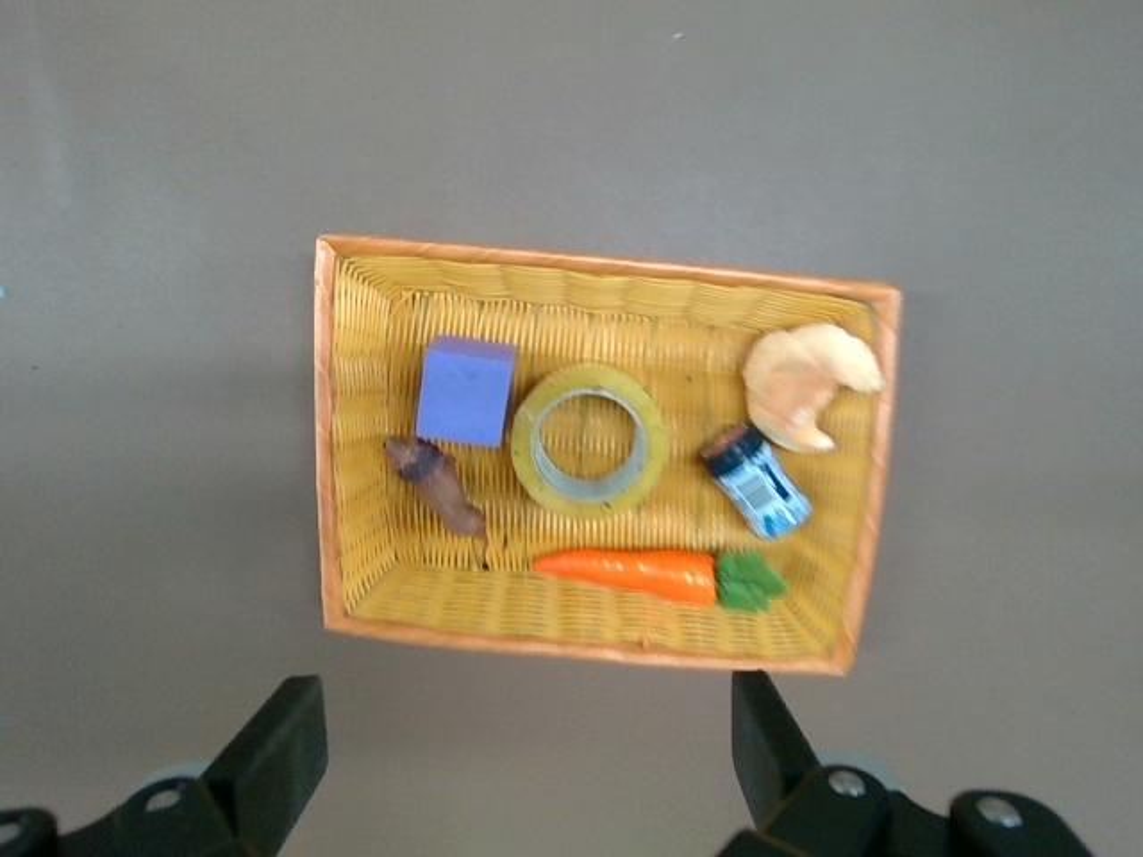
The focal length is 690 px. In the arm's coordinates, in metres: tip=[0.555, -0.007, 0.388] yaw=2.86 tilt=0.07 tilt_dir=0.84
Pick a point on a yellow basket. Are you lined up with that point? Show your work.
Yellow basket: pixel (608, 268)
Going straight down, the gripper lands at: (572, 421)
Error right in the image ≈ 0.026 m
Error up in the image ≈ 0.111 m
Image right, in the arm's axes = (cos(yaw), sin(yaw)) = (cos(2.86), sin(2.86)) = (-0.961, 0.278)
Image up, in the arm's axes = (-sin(yaw), cos(yaw)) = (-0.278, -0.961)
Move = error right * image right + error up * image up = 0.026 * (-0.961, 0.278) + 0.111 * (-0.278, -0.961) = (-0.056, -0.099) m
Target = tip + move = (0.555, -0.007) + (-0.056, -0.099) = (0.499, -0.106) m
Length of the move = sqrt((-0.056)^2 + (-0.099)^2) = 0.114 m
Lined up (within 0.02 m)? 0.114 >= 0.02, so no
